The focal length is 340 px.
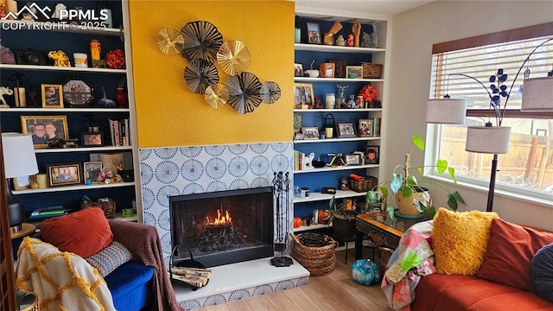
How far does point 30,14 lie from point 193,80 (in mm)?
1245

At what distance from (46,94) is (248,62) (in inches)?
63.5

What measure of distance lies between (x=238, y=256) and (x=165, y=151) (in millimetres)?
1190

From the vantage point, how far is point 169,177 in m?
2.90

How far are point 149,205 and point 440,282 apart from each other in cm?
224

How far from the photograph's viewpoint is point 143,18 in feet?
8.73

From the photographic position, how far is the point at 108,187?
9.84ft

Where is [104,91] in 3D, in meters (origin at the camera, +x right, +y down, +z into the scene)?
(-1.46, -0.54, 2.90)

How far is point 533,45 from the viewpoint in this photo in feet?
8.27

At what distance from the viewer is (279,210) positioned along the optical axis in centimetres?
338

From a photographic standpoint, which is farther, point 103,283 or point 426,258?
point 426,258

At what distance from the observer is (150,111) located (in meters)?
2.77

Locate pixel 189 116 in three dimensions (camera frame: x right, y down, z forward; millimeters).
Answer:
(-733, -332, 2895)

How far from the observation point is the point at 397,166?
3.69 m

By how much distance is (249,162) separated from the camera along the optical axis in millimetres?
3168

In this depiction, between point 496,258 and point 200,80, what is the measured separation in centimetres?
249

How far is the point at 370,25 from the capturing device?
3.90 meters

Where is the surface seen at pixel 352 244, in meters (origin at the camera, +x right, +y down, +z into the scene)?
(0.87, 1.02, 3.90)

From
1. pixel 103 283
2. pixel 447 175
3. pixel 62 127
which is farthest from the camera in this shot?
pixel 447 175

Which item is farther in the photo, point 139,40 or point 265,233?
point 265,233

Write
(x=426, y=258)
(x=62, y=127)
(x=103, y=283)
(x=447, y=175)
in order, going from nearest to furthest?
1. (x=103, y=283)
2. (x=426, y=258)
3. (x=62, y=127)
4. (x=447, y=175)

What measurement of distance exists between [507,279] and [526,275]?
10 centimetres
